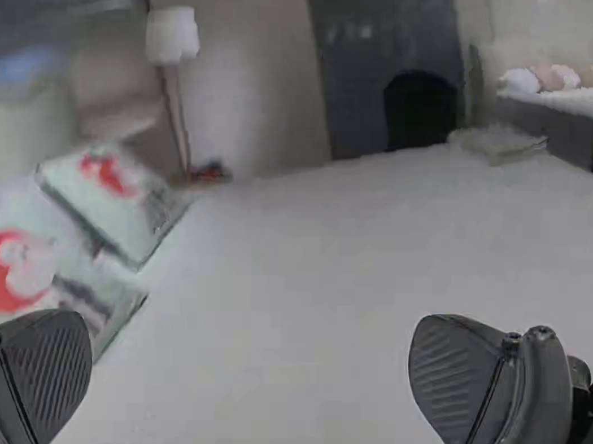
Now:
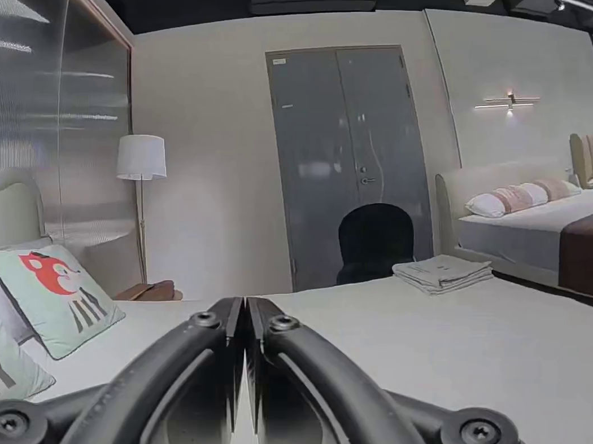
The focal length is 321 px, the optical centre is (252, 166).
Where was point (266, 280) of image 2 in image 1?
[304, 148]
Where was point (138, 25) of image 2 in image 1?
out of view
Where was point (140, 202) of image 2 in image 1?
[172, 79]
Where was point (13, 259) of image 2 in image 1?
[68, 169]
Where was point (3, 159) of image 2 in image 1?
[24, 68]
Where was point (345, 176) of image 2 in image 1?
[379, 42]
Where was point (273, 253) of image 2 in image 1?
[310, 120]
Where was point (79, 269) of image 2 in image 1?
[136, 164]
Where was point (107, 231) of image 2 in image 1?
[140, 117]
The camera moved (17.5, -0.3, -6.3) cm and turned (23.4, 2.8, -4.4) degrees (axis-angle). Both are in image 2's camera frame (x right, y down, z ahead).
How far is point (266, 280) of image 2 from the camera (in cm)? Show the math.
In image 1: (304, 148)
Lens distortion: small
Without the rotation = (304, 148) rotated by (-23.4, -2.8, 4.4) degrees = (287, 287)
Shift in x = 287 - 266 = 21 px
Pixels from centre = 287 - 252 = 35 px
Depth = (focal length * move right - pixels from centre * move ahead) / shift = (321 * 17.5 - 35 * (-6.3)) / 21 = (5617.5 - (-220.5)) / 21 = 5838 / 21 = 278.0 cm
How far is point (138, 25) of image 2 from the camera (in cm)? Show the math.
In image 1: out of view, so can't triangulate
Estimated depth ≈ 318.4 cm
